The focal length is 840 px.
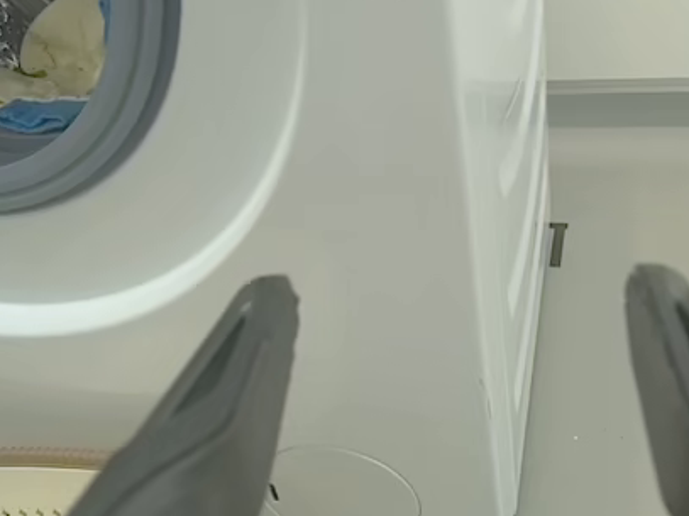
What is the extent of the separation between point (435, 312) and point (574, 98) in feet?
2.463

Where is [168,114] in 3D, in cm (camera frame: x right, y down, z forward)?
(-8.9, -7.4, 44.0)

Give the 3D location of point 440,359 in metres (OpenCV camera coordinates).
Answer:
(0.054, 0.056, 0.468)

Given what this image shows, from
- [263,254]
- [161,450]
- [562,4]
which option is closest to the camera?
[161,450]

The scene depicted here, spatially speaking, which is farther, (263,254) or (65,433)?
(65,433)

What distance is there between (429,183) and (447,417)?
16.4 cm

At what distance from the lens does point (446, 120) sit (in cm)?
37.3

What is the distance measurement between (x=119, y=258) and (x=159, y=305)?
40mm

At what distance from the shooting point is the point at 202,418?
3.43 inches

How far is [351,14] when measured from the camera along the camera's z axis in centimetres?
35.2

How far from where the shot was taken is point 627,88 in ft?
3.312

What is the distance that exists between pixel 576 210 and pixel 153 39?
0.624 meters

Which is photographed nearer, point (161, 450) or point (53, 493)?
point (161, 450)

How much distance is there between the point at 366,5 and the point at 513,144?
0.203 m

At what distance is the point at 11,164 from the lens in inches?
19.49

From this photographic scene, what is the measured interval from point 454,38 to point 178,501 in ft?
0.986

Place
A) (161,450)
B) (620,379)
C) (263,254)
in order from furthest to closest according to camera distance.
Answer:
(620,379) → (263,254) → (161,450)

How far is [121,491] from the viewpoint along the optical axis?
80 mm

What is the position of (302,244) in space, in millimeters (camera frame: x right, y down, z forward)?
(-21, -8, 442)

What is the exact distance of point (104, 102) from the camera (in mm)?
441

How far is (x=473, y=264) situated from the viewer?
0.420m

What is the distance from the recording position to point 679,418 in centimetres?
8.1
